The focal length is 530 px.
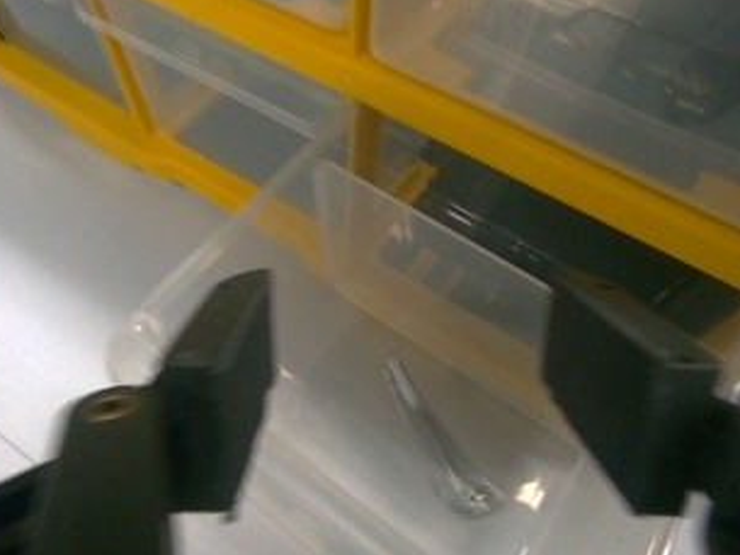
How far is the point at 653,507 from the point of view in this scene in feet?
0.248

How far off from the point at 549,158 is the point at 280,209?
73 mm

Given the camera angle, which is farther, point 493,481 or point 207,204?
point 207,204

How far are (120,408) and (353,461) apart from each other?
0.151 meters

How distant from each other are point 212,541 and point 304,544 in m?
0.033

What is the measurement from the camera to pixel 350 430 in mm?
210

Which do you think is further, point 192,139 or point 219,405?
point 192,139

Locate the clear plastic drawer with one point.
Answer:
(360, 476)

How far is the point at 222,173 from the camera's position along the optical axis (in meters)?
0.243

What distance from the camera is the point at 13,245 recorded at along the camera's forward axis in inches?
9.86

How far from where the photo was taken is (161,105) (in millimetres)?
231

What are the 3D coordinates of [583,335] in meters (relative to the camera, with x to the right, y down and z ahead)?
(0.036, 0.010, 0.089)

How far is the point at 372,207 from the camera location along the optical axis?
154mm

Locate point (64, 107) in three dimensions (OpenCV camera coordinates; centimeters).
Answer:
(-15.5, -8.6, 26.4)

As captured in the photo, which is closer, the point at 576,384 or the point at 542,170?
the point at 576,384

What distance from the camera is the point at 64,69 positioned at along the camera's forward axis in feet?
0.890

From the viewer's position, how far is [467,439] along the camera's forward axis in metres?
0.209
